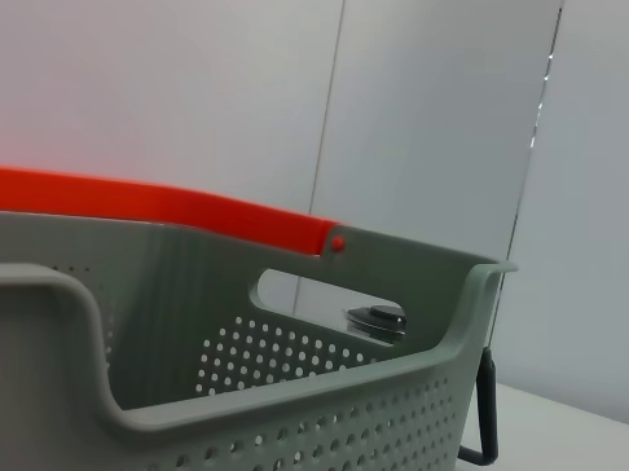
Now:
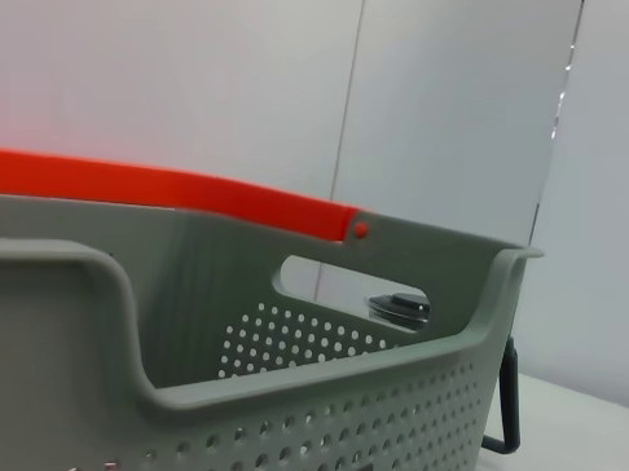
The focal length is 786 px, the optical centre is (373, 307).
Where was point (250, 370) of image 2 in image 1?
[227, 385]
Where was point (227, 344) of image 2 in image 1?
[204, 358]
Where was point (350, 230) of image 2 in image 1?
[327, 244]
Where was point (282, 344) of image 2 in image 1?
[260, 358]
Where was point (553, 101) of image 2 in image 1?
[531, 111]
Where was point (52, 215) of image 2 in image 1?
[26, 230]
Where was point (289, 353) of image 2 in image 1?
[266, 367]
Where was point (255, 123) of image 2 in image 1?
[233, 137]
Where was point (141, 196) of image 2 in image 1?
[117, 210]
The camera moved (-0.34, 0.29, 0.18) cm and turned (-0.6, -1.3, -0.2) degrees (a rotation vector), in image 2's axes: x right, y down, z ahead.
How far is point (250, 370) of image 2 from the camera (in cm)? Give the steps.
Match in image 1: (227, 385)
Lens distortion: small
With the camera's turn undone = (227, 385) rotated by (0.6, 1.3, 0.2) degrees = (245, 376)
Parallax in y = 376 − 370 = 6 px, too small to triangulate
Depth ≈ 50.5 cm
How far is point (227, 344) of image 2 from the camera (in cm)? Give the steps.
Match in image 1: (204, 358)
Lens distortion: small
With the camera's turn undone = (204, 358) rotated by (0.6, 1.3, 0.2) degrees = (223, 349)
Parallax in y = 349 − 344 = 5 px, too small to triangulate
Depth ≈ 51.1 cm
